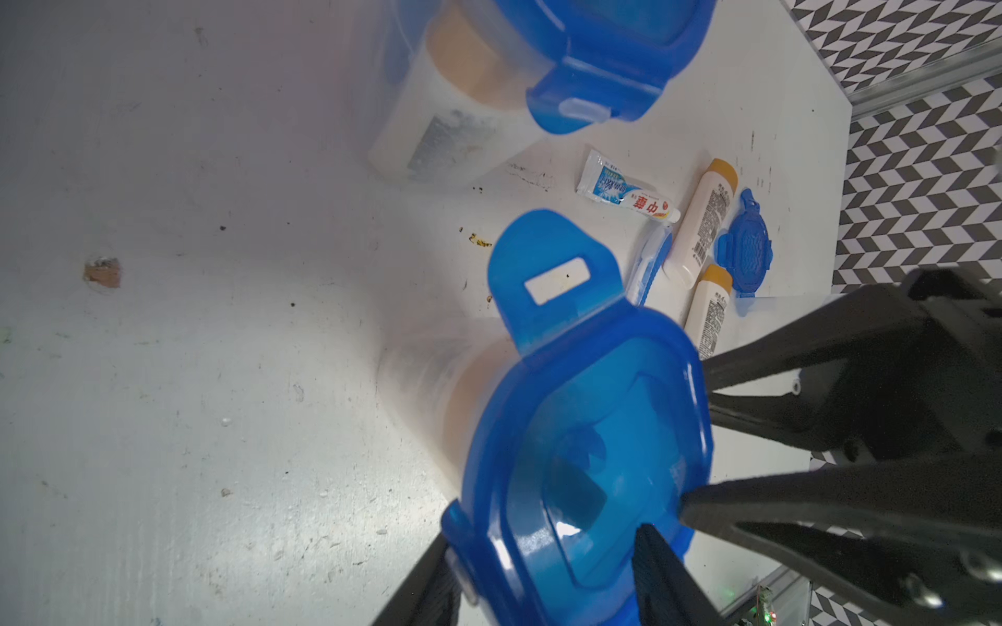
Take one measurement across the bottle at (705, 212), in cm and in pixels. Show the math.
Real size ~ 12.1 cm
Endpoints: (676, 281), (727, 163)
Size in pixels = sqrt((727 - 676)**2 + (281 - 163)**2) = 129 px
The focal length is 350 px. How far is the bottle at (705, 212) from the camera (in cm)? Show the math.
Distance from the camera = focal length * real size / size in pixels = 350 * 12.1 / 129 = 32.8 cm
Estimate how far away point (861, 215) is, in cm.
59.0
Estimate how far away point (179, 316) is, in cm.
14.5
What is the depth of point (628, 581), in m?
0.10
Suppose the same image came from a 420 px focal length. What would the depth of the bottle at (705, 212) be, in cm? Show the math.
Distance from the camera = focal length * real size / size in pixels = 420 * 12.1 / 129 = 39.4 cm
